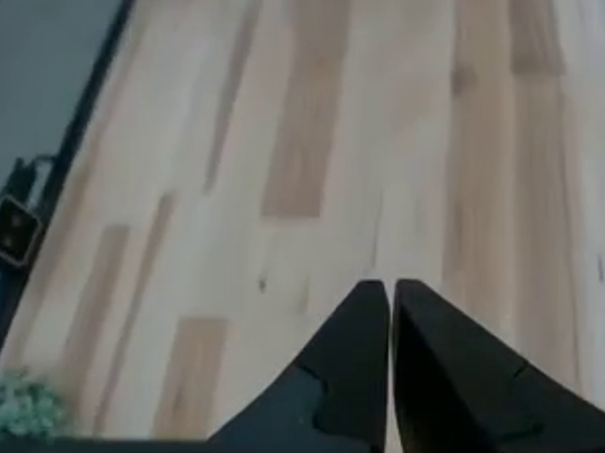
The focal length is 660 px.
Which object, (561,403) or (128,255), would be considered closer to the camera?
(561,403)

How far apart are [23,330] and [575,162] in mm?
408

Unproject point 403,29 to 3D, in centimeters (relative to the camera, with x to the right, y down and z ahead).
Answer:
(8.3, -16.2, 53.1)

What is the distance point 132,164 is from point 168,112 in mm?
57

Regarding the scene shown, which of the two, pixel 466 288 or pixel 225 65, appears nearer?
pixel 466 288

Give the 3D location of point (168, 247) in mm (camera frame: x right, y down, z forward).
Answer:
(-98, 15, 491)

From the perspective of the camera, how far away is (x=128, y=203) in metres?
0.527

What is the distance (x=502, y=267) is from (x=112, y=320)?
10.63 inches

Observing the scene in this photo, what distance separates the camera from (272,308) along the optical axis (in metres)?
0.439

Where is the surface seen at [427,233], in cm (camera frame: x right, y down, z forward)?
(8.3, 0.4, 43.0)

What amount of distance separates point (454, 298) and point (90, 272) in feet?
0.891

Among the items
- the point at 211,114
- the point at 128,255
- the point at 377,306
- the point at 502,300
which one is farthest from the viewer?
the point at 211,114

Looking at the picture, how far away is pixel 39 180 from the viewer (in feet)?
1.877

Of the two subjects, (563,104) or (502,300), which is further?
(563,104)

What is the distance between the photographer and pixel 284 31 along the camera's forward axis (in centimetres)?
57.5

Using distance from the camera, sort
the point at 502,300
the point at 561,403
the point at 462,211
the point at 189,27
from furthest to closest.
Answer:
the point at 189,27 → the point at 462,211 → the point at 502,300 → the point at 561,403

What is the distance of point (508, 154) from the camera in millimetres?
441

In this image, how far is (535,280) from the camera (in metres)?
0.392

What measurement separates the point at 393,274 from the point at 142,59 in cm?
34.2

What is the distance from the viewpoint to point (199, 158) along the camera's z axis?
528mm

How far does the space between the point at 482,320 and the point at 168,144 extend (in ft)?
0.968

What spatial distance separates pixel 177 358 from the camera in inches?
17.39

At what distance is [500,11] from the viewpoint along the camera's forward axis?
509mm
